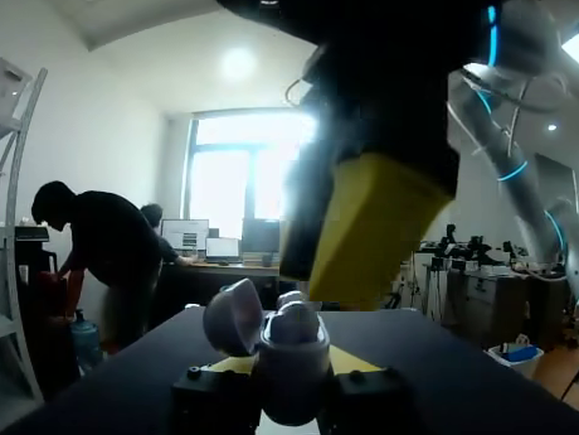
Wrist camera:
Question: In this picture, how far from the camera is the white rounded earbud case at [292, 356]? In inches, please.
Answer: About 2.8 inches from the camera.

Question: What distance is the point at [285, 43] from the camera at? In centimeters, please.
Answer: I'd say 198.1 centimeters.

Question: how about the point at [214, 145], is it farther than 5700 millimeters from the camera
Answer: no

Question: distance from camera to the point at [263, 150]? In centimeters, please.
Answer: Approximately 314.0 centimeters.

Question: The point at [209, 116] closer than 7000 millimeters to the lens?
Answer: yes

